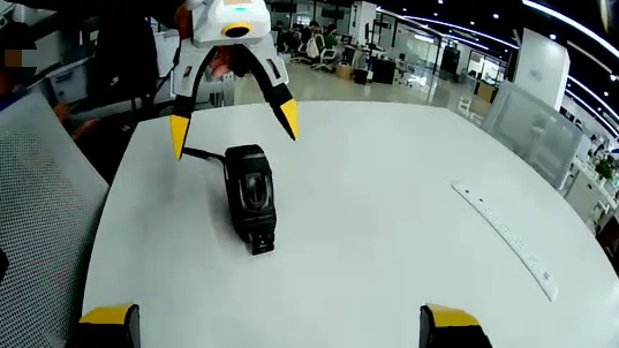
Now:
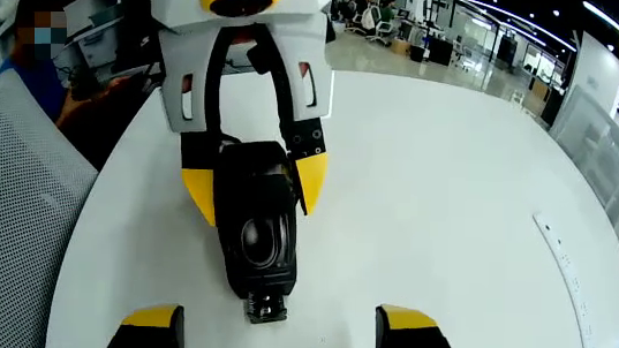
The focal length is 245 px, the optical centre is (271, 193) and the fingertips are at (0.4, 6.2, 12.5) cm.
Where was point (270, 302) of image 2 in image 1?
[262, 238]
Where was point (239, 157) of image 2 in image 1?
[233, 150]
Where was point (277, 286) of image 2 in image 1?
[265, 225]
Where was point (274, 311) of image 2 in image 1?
[267, 243]
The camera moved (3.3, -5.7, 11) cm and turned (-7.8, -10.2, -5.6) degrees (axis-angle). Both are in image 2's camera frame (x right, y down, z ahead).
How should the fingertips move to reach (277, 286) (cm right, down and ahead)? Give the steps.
Same point in image 1: (265, 225)
Lens distortion: small
Without the rotation = (265, 225) rotated by (7.8, 10.2, 5.6) degrees = (307, 193)
Parallax in y = 193 - 286 = -93 px
Pixels from centre = 193 - 193 = 0 px
Depth = (focal length × move down - pixels from centre × move ahead) / parallax = (245 × (-5.7) - 0 × 11) / (-93) = (-1396.5 - 0) / (-93) = -1396.5 / (-93) = 15.0 cm
Right of the camera ≈ 0.3 cm
Down from the camera ≈ 6.0 cm
From the fingertips = (right, down, depth) - fingertips = (0.3, 6.0, 15.0) - (0.4, 6.2, 12.5) = (-0.1, -0.2, 2.5) cm
If I closed now, would that point be between the fingertips? no
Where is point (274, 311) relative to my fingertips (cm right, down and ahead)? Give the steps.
Same point in image 1: (267, 243)
Lens distortion: too large to triangulate
Estimated depth ≈ 14.3 cm
Right of the camera ≈ 0.2 cm
Down from the camera ≈ 7.5 cm
From the fingertips = (right, down, depth) - fingertips = (0.2, 7.5, 14.3) - (0.4, 6.2, 12.5) = (-0.2, 1.3, 1.8) cm
If I closed now, would that point be between the fingertips? no
